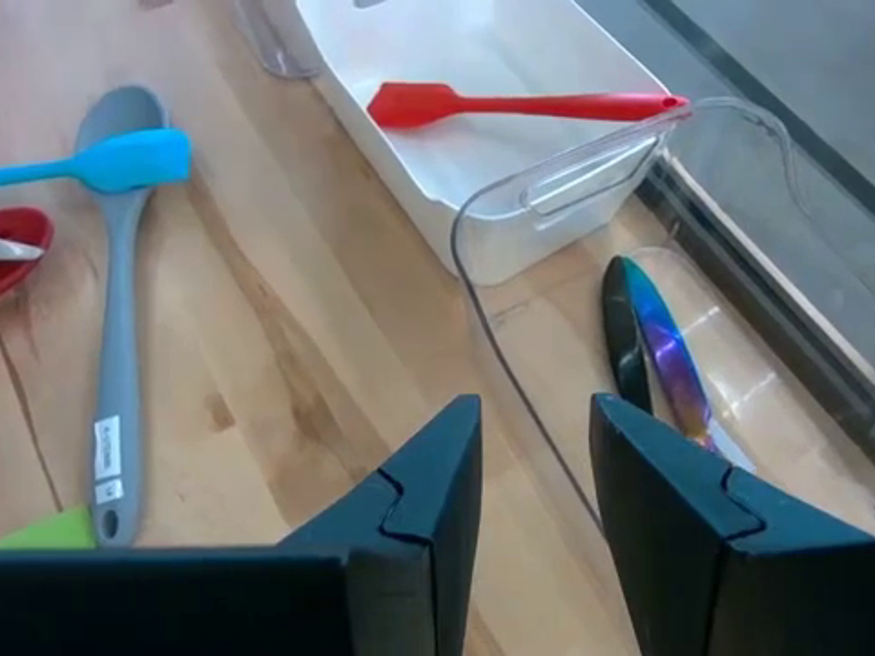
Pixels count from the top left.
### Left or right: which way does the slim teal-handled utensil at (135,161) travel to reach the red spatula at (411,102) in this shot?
right

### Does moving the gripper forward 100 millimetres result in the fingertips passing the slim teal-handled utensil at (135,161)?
No

